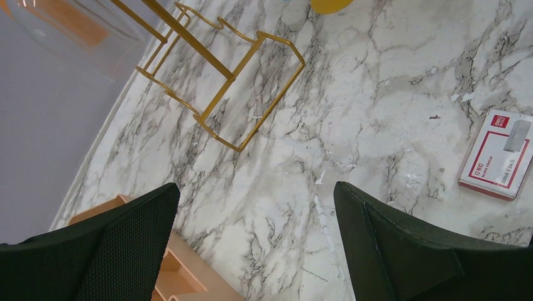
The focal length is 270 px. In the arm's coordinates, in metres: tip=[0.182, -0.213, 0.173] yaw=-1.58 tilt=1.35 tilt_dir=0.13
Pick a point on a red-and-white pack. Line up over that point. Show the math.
Red-and-white pack: pixel (498, 160)
Where the gripper would land: (344, 229)
Gap right in the picture ≈ 0.136 m
Gap up in the picture ≈ 0.039 m
Picture right, in the arm's axes = (cos(yaw), sin(yaw)) = (cos(-1.58), sin(-1.58)) = (-0.009, -1.000)
Picture up, in the arm's axes = (-sin(yaw), cos(yaw)) = (1.000, -0.009)
Move = gap right · picture right + gap up · picture up = 0.136 · (-0.009, -1.000) + 0.039 · (1.000, -0.009) = (0.038, -0.136) m
New position = tip + move = (0.182, -0.213) + (0.038, -0.136) = (0.220, -0.349) m
Distance to move = √(0.038² + (-0.136)²) = 0.141 m
Lined up before the move (within 0.02 m)? 0.141 ≥ 0.02, so no
